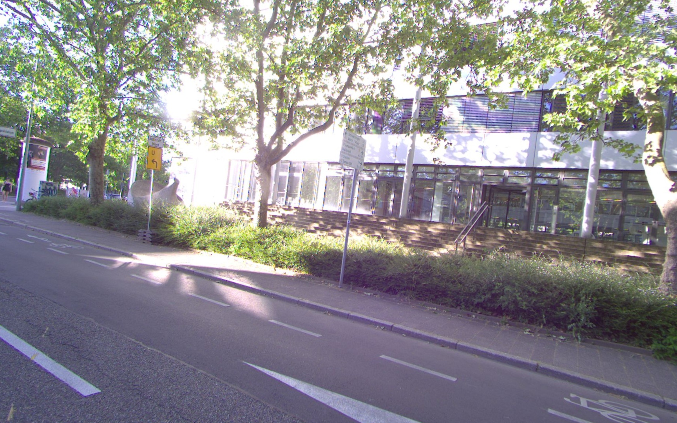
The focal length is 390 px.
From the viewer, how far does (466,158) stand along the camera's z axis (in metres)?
20.9

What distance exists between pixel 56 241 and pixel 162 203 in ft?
14.4

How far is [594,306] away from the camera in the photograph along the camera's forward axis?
6639 mm

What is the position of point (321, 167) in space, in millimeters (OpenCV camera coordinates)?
(-1158, -2969, 27110)

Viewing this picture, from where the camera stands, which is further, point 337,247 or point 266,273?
point 337,247

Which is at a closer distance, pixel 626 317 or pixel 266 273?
pixel 626 317

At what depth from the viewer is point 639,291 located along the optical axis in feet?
22.8

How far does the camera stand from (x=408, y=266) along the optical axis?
8.88 m

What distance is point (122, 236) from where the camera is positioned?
14561 mm

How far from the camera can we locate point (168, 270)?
943cm

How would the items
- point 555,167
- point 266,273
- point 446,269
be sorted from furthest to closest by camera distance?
point 555,167 > point 266,273 > point 446,269

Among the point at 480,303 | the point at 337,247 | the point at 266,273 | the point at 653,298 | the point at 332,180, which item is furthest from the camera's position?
the point at 332,180

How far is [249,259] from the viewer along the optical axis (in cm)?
1121

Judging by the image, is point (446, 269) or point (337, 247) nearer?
point (446, 269)

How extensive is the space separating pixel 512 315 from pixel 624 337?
5.83 feet

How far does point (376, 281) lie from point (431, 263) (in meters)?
1.34

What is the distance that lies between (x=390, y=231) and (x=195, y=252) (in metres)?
8.28

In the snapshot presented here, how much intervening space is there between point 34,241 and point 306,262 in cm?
804

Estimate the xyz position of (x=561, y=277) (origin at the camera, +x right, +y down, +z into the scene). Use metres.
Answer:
(4.25, 1.22, 7.28)

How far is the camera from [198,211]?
13683 millimetres

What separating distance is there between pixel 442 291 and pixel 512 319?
1.46 metres

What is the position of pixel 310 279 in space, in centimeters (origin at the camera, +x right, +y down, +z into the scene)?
(-70, 169, 984)

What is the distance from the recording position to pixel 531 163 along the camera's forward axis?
1914cm
